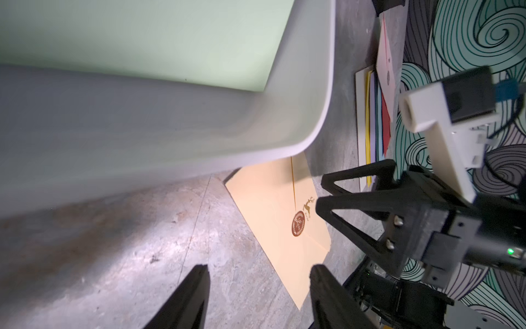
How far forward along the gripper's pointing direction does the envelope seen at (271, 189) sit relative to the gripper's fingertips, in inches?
Approximately 4.0 inches
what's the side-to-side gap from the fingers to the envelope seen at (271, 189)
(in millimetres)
Right: 12 millimetres
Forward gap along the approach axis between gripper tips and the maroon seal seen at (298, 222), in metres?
Approximately 0.119 metres
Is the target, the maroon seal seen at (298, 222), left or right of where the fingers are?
Right
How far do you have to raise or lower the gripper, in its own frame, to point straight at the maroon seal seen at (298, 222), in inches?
Down: 3.0 inches
